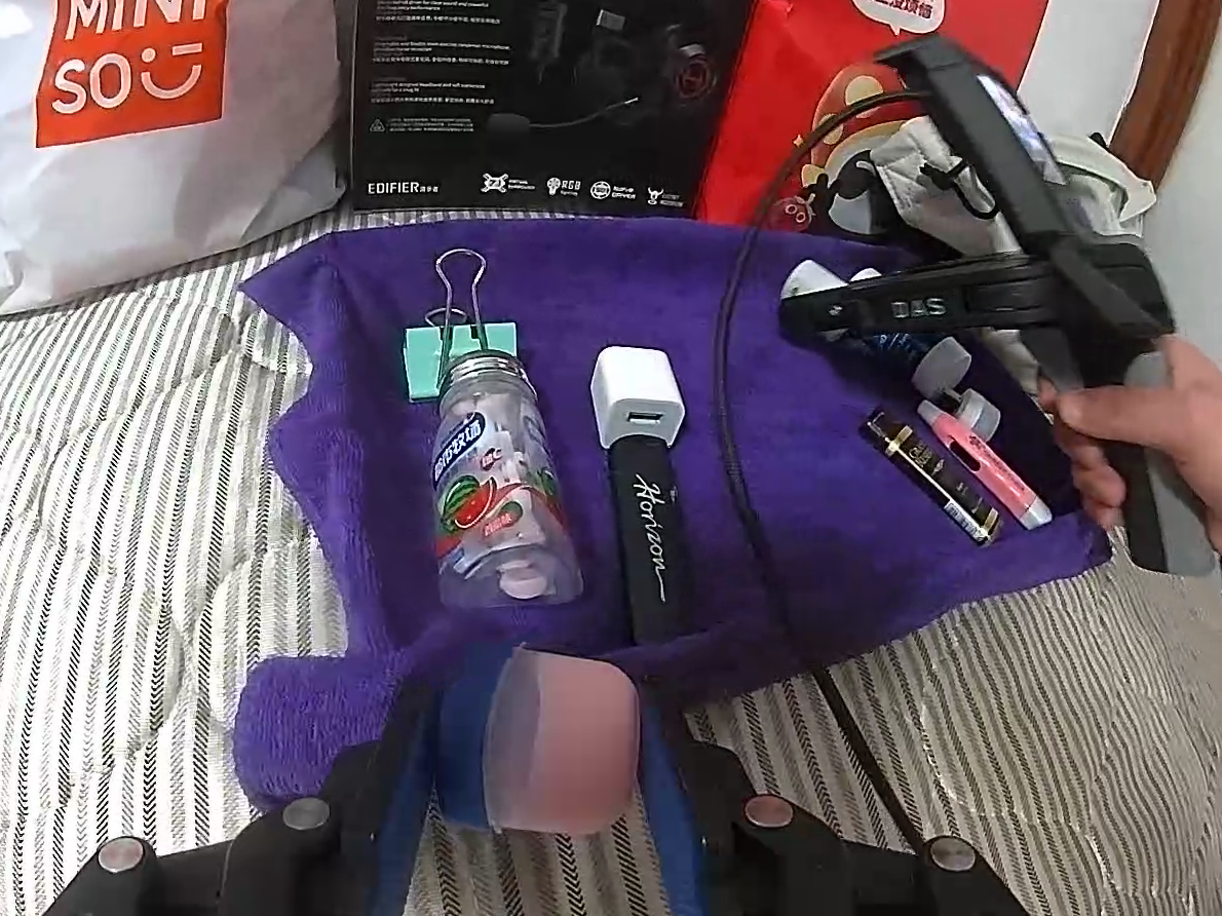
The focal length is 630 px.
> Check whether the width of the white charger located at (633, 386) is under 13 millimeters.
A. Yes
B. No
B
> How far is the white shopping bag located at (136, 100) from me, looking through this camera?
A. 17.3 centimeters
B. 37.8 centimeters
A
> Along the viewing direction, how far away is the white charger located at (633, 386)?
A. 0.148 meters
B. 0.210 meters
B
